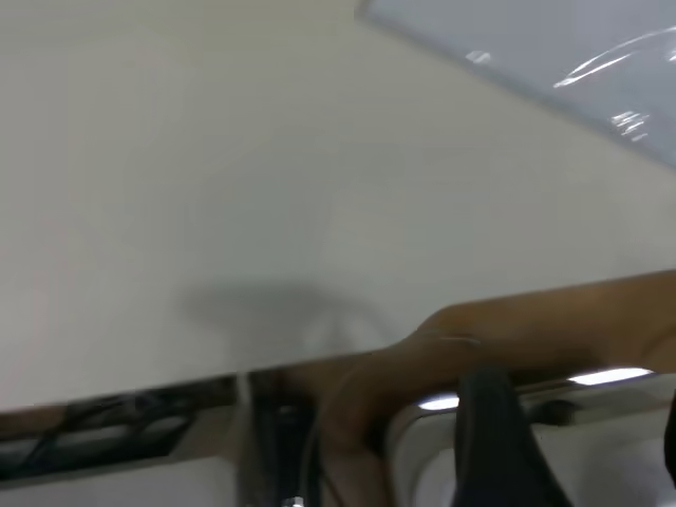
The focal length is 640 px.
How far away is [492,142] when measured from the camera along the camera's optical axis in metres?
0.51

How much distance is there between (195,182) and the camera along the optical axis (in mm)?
491

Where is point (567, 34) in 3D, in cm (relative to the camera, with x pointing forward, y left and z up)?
(51.7, -17.6, 18.0)

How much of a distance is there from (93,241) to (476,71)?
1.052ft

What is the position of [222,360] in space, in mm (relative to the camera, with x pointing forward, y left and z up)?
(491, 93, -76)

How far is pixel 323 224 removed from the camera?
499 mm

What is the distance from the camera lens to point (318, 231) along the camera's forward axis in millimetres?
499

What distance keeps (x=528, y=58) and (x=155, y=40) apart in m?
0.29

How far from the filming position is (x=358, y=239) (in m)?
0.50

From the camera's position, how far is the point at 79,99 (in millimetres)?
484

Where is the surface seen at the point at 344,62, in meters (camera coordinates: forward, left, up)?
(0.502, 0.000, 0.154)

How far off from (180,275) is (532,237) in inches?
10.84

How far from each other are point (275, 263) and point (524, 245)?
7.74 inches

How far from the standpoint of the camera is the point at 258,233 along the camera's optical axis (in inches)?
19.47

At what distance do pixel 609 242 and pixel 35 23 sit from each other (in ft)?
1.54

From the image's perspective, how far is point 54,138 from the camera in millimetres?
482

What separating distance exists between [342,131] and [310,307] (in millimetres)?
139

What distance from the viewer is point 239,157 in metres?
0.49
